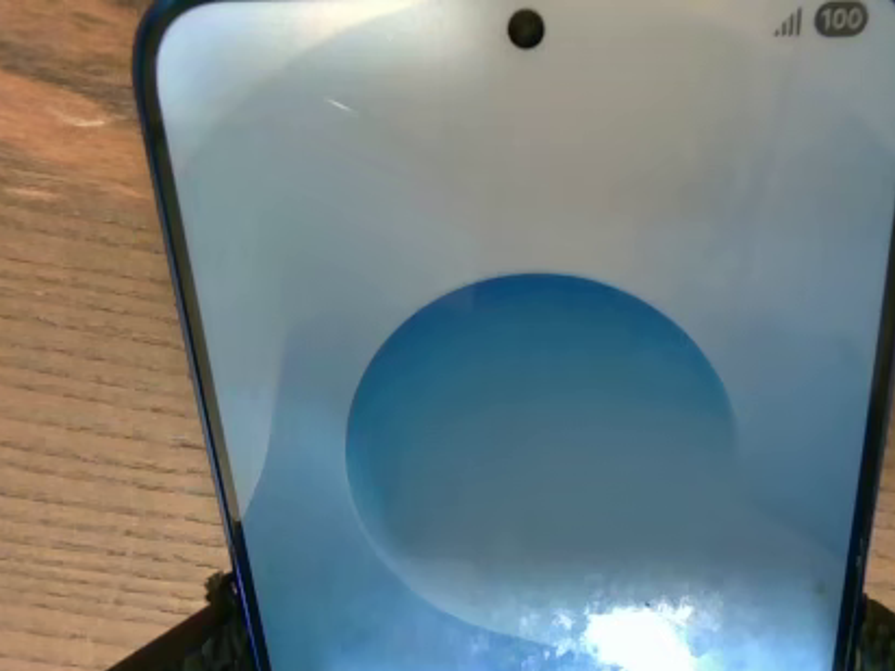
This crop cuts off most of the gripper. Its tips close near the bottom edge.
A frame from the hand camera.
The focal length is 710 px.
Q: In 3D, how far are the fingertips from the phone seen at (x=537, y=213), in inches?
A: 2.3
